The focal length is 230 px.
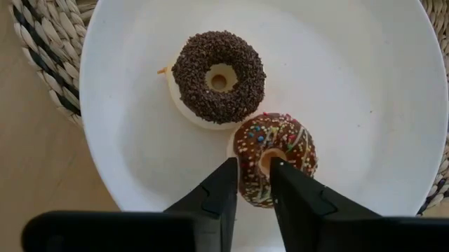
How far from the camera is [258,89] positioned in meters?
0.110

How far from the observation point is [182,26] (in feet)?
0.411

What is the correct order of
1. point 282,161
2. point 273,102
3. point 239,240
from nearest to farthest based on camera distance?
1. point 282,161
2. point 239,240
3. point 273,102

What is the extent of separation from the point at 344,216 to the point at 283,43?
113 millimetres

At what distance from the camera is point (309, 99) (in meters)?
0.142

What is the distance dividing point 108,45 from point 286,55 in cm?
9.9

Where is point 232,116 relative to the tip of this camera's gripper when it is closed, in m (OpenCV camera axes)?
(-0.007, -0.025, -0.001)

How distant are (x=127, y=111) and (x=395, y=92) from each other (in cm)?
16.3

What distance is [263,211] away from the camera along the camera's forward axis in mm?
129

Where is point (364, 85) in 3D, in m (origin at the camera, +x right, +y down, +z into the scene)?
(0.091, -0.028, 0.150)

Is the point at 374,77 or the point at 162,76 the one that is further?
the point at 374,77

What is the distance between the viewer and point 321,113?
0.470 feet

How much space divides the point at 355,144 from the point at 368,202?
36 mm

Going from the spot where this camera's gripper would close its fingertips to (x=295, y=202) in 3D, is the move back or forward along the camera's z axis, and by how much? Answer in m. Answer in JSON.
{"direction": "back", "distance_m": 0.042}

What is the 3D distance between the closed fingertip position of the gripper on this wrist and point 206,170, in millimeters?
26

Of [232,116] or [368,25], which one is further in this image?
[368,25]

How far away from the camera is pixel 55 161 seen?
0.391 ft

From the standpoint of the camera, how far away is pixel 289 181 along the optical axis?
0.077 m

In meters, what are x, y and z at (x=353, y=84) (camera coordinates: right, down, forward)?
(0.083, -0.029, 0.149)

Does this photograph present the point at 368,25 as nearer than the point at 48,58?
No

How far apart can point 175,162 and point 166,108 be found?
28mm

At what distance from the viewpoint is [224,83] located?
11.2cm

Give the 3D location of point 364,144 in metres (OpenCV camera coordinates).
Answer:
(0.090, 0.010, 0.146)

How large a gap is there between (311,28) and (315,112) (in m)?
0.055

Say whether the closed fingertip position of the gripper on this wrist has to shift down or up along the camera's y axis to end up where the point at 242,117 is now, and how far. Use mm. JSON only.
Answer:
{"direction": "up", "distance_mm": 24}

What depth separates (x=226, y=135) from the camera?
129 mm

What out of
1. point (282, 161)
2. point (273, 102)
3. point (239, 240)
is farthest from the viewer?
point (273, 102)
